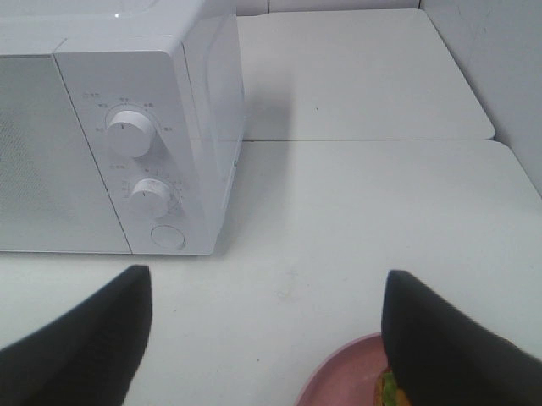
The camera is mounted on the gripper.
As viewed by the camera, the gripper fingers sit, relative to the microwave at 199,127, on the right.
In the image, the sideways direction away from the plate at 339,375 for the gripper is left.
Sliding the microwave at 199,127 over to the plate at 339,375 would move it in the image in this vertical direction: down.
